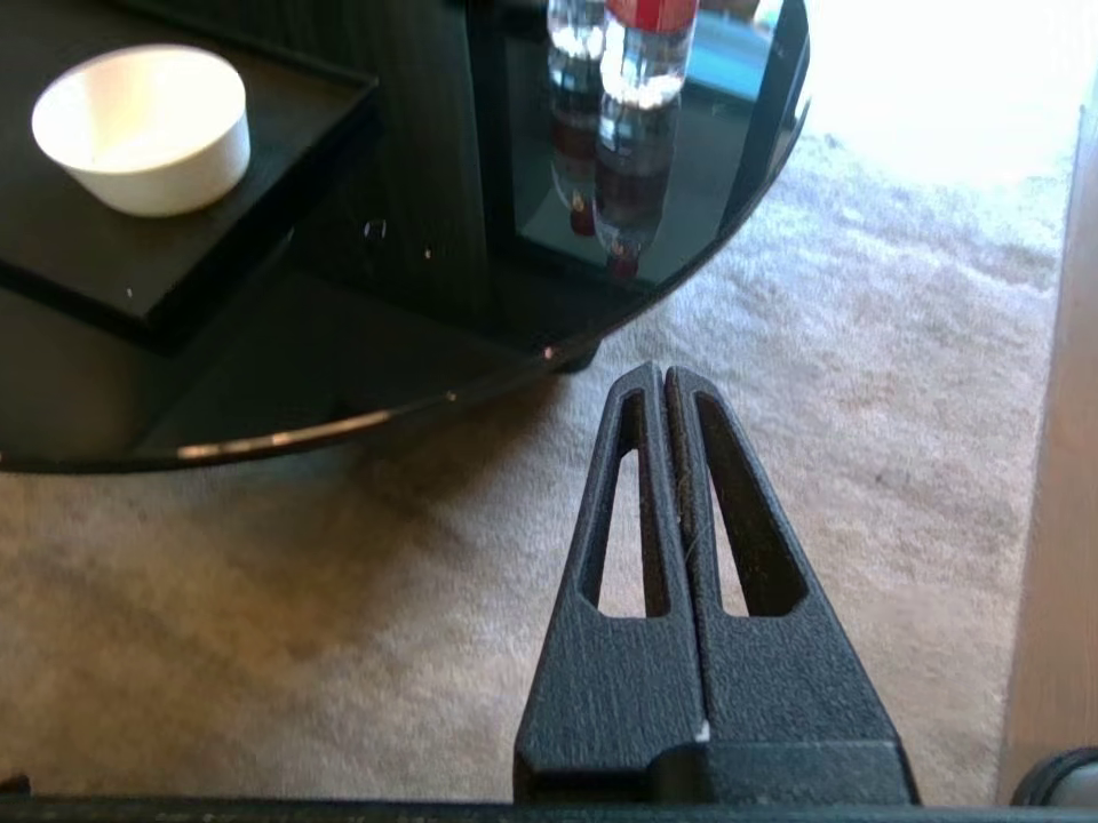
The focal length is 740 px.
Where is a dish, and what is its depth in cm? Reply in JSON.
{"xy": [142, 126], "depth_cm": 48.1}
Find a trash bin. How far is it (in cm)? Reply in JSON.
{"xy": [1084, 780], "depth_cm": 67.1}
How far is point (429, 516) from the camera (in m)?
0.821
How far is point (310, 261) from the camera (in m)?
0.448
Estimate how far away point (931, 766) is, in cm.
72.5
